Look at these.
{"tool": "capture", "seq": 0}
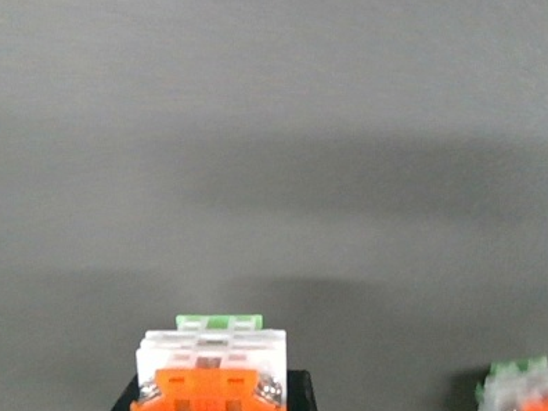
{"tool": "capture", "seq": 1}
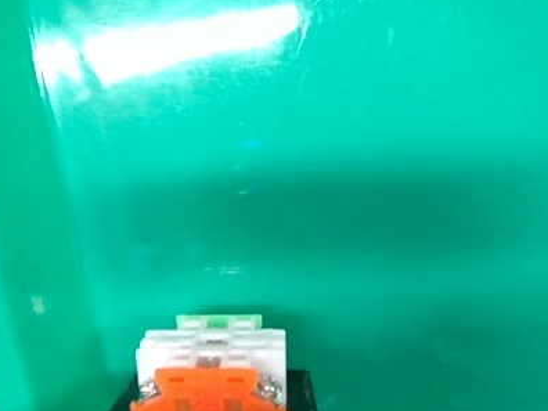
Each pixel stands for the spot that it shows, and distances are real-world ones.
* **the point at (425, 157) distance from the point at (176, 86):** 7.5 cm
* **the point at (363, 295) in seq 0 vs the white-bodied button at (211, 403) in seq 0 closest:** the white-bodied button at (211, 403) in seq 0
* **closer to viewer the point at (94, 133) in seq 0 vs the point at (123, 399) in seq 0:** the point at (123, 399) in seq 0
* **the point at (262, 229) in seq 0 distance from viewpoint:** 20.8 cm
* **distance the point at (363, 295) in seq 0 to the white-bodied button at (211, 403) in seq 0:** 10.7 cm
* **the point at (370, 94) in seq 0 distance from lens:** 19.6 cm
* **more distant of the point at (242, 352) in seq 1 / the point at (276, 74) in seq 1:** the point at (276, 74) in seq 1
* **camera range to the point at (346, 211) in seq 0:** 20.7 cm
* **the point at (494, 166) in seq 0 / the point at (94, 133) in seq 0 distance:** 15.0 cm
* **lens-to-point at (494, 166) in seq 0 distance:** 20.4 cm
